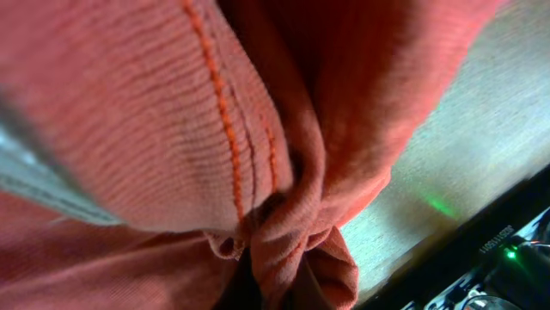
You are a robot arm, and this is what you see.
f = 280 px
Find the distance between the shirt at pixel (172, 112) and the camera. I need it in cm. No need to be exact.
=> 6
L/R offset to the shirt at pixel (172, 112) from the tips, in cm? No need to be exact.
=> left 2
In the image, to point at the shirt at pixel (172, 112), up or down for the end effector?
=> up
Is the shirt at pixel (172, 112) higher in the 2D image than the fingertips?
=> yes
